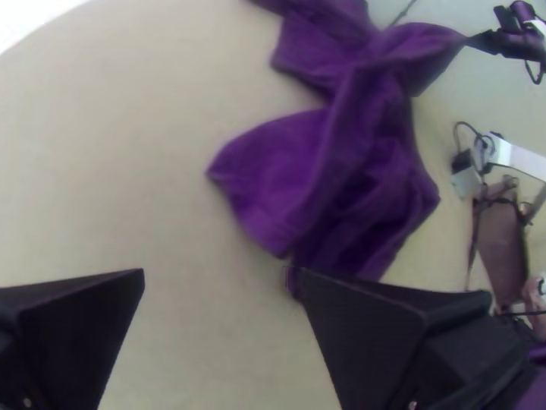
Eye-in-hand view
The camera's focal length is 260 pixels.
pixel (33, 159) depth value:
14.8 cm
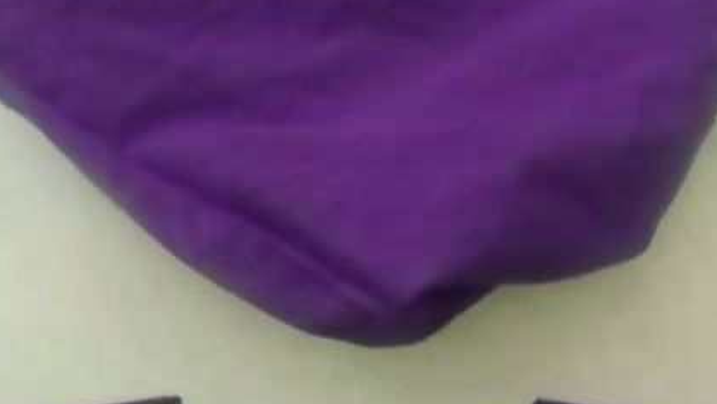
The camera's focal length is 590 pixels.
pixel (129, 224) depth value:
17.5 cm
